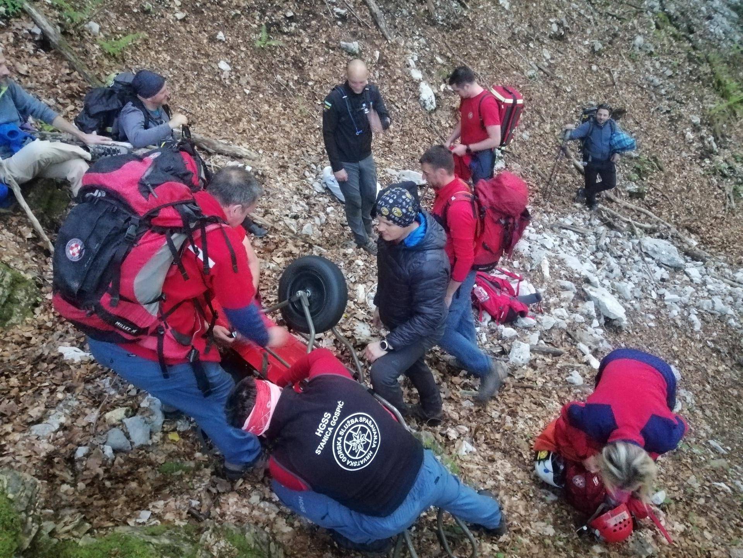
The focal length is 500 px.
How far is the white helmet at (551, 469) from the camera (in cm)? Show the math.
Endpoints: (549, 451), (549, 485)
True span: about 32.7 cm
Apparent span = 485 - 451 = 34 px
Depth = focal length * true span / apparent span = 500 * 32.7 / 34 = 480.9 cm
